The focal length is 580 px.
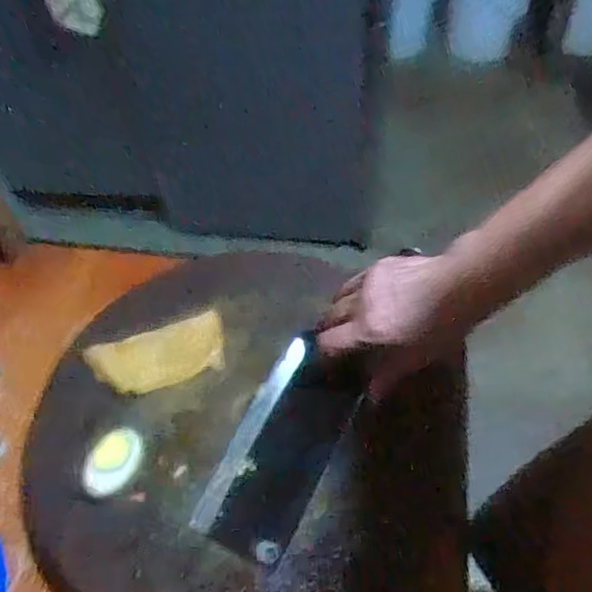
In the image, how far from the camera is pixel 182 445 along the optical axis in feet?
1.602

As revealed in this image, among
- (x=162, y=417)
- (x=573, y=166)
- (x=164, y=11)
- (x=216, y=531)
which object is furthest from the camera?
(x=162, y=417)

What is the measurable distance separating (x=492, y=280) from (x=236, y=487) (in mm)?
256

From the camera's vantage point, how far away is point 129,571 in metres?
0.449

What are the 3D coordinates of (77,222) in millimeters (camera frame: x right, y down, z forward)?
(-236, -79, 628)

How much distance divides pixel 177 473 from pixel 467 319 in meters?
0.265

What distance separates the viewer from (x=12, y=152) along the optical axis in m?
0.549

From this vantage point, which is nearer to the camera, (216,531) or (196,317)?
(216,531)

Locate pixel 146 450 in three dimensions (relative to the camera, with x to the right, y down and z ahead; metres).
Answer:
(-0.123, 0.128, 0.479)

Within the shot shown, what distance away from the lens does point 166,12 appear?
13.28 inches

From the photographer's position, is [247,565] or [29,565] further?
[29,565]

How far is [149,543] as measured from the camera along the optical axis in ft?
1.482

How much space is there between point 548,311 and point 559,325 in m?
0.013

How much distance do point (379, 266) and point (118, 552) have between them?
0.996 ft

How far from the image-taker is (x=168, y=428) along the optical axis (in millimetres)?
493

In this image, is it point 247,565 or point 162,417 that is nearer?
point 247,565

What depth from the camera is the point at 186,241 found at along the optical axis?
2.095 feet

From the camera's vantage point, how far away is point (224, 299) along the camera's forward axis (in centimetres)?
55.4

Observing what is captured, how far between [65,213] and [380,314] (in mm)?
372

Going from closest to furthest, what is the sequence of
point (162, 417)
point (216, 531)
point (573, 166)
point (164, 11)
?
1. point (164, 11)
2. point (573, 166)
3. point (216, 531)
4. point (162, 417)

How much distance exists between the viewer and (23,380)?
62.0 centimetres

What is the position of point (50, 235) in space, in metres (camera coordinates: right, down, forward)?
(-0.277, -0.068, 0.656)

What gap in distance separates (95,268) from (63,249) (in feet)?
0.136
